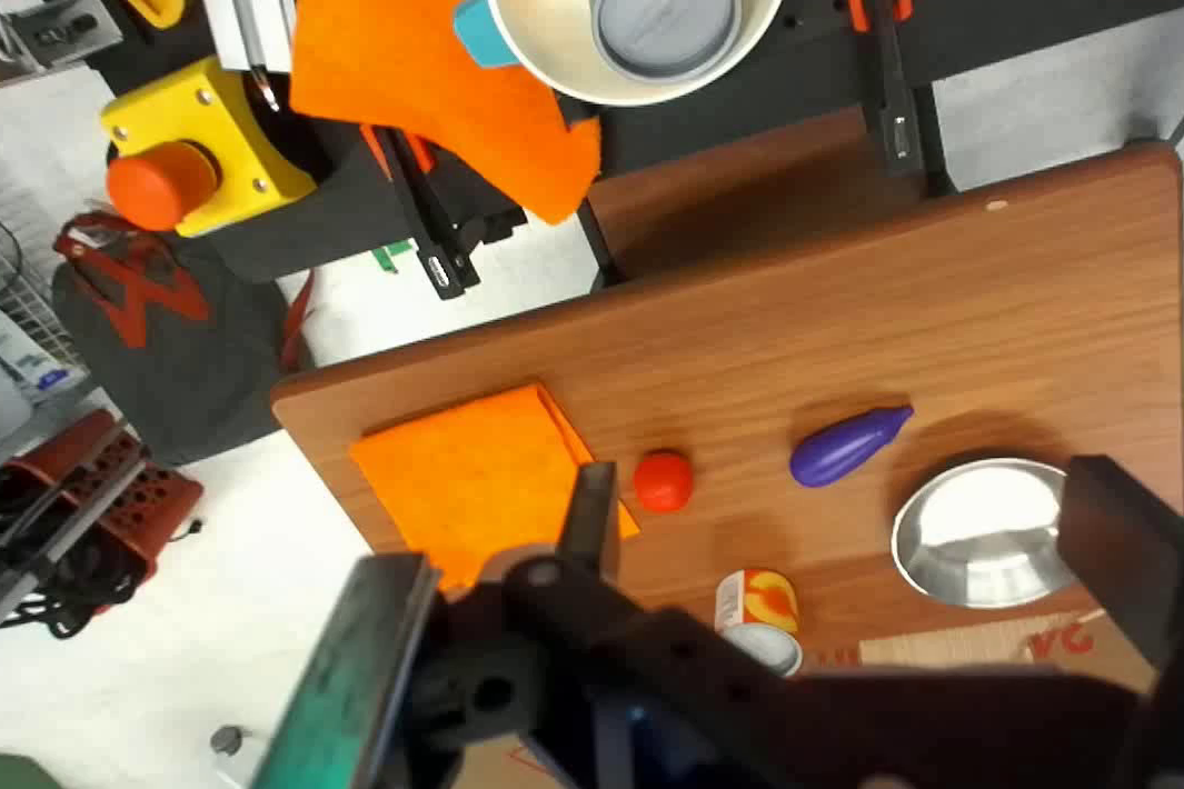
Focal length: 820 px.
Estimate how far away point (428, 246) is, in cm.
46.5
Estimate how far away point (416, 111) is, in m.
0.414
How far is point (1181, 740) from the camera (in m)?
0.074
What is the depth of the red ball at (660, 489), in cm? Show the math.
Real size: about 4.4 cm
Edges: (660, 449), (660, 513)
Size in pixels = 513 - 449 = 64 px
Distance from the camera = focal length * real size / size in pixels = 820 * 4.4 / 64 = 56.4 cm
